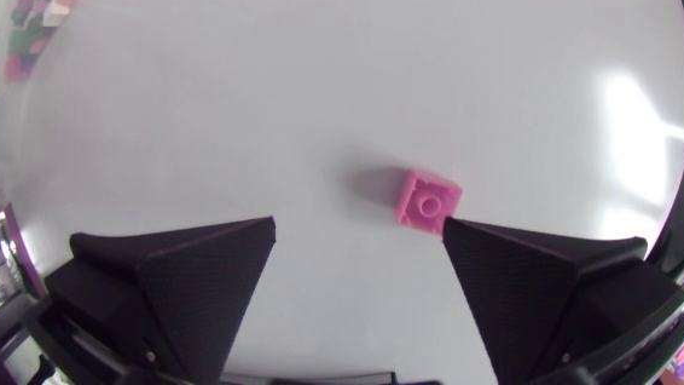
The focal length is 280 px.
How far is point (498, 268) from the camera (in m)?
0.072
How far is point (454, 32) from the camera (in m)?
0.158
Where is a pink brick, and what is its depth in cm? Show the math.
Location: (427, 201)
Opposite edges: (417, 229), (435, 176)
Apparent span = sqrt((435 - 417)^2 + (229 - 176)^2) = 56 px
Actual span ≈ 3.4 cm
Depth = focal length * actual span / apparent span = 280 * 3.4 / 56 = 17.0 cm
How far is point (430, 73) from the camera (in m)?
0.163
